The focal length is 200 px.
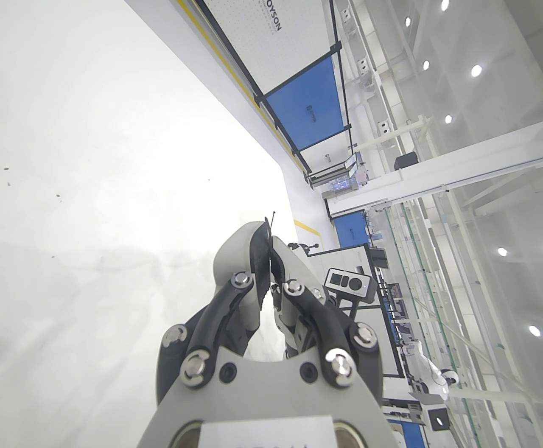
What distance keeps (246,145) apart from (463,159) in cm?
353.7

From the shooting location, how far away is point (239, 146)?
464 millimetres

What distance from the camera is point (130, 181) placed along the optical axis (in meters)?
0.210

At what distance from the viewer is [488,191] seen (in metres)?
2.904

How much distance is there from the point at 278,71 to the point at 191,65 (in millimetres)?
1007

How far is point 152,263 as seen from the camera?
0.211m

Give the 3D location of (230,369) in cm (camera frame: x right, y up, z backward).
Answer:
(-1.3, -4.5, -6.4)

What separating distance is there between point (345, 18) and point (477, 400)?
296.48 inches

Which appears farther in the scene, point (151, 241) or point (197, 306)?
point (197, 306)

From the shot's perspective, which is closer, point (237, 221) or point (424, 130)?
point (237, 221)

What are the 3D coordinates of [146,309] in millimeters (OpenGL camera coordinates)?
(-125, -74, -193)

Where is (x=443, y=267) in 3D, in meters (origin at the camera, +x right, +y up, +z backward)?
(3.534, -0.615, -3.840)

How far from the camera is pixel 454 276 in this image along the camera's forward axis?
3.736 metres

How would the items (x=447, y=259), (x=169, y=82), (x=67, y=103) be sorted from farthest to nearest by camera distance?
(x=447, y=259) → (x=169, y=82) → (x=67, y=103)

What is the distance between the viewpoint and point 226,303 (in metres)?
0.083

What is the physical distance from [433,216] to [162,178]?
16.607ft

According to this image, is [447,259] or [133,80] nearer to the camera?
[133,80]

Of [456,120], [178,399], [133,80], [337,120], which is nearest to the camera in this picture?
[178,399]

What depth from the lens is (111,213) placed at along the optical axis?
18.7 centimetres

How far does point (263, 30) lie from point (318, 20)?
0.481 metres

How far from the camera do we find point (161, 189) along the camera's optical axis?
0.244m

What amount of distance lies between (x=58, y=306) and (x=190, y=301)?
121 millimetres

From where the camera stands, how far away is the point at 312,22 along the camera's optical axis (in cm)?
163.4
